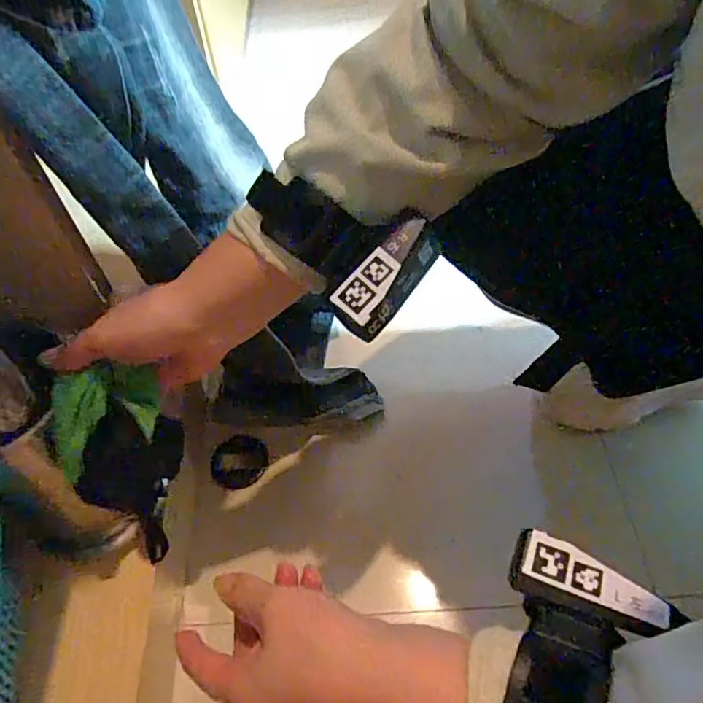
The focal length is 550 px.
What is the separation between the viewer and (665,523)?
523 mm

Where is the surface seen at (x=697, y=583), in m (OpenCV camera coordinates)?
(0.301, 0.202, 0.485)

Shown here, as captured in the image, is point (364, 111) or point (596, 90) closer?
point (596, 90)

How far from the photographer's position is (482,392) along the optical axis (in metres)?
0.62

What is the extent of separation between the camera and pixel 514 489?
56.4cm

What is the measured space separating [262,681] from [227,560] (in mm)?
264

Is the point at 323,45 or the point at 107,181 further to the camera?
the point at 323,45

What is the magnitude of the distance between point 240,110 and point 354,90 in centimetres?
126.1

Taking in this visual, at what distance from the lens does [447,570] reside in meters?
0.52

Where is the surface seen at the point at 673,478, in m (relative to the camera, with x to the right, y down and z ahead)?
(0.315, 0.124, 0.544)

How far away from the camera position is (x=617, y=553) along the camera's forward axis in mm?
515

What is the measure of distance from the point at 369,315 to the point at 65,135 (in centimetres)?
17.7

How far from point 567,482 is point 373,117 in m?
0.44

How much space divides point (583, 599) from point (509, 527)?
0.30 meters

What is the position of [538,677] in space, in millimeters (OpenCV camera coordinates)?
(77, 134, 231)

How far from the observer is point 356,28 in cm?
126.6

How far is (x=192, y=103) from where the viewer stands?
422 millimetres

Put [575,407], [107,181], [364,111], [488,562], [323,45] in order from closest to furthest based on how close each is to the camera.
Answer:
[364,111] → [107,181] → [488,562] → [575,407] → [323,45]

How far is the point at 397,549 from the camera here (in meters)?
0.54

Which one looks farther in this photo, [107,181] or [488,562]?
[488,562]

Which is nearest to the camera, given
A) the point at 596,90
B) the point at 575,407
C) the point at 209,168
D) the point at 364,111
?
the point at 596,90

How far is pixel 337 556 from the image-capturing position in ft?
1.73

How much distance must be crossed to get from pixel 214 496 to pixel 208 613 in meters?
0.11
